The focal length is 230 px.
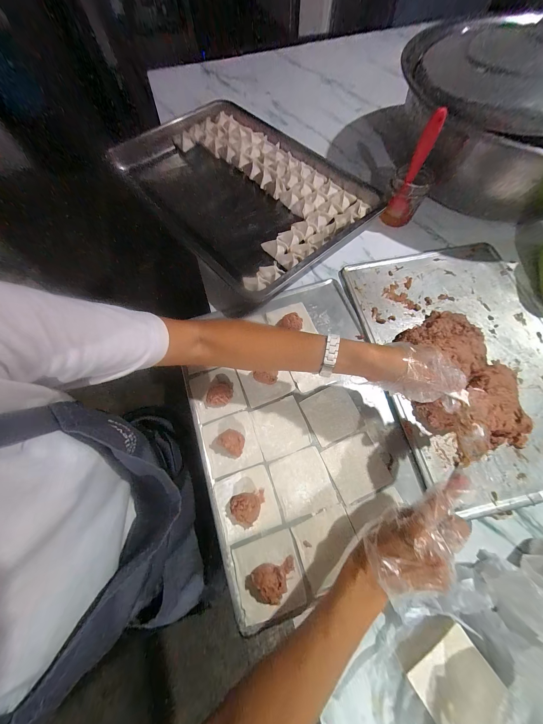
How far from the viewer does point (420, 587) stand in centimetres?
23.4

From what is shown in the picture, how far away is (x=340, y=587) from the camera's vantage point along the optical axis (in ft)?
0.81

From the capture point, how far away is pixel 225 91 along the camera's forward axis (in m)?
0.72

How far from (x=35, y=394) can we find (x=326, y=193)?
603 mm

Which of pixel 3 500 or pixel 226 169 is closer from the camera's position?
pixel 3 500

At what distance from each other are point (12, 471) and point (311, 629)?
0.980ft

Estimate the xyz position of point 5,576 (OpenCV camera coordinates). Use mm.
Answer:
(-165, 133, 144)

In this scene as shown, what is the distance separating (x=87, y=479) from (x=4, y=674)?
0.349 ft

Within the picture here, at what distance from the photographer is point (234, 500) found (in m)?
0.32

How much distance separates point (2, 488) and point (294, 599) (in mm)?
324

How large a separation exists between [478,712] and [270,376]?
40.6cm

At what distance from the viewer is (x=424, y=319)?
1.419 feet

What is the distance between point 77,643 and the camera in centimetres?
17.1

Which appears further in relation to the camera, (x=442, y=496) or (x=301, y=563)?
(x=301, y=563)

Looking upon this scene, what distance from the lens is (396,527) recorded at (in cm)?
24.7

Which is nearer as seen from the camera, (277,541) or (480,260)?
(277,541)

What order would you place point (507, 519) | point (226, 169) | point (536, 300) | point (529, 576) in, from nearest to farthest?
point (529, 576) → point (507, 519) → point (536, 300) → point (226, 169)

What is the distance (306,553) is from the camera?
30.7 cm

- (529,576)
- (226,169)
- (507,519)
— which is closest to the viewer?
(529,576)

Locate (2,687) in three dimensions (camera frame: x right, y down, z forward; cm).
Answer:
(-15.2, 18.5, 13.2)

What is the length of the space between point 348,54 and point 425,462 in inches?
43.94

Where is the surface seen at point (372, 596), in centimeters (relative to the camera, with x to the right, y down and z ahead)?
(10.3, 24.0, 23.9)

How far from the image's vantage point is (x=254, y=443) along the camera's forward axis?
0.36 metres
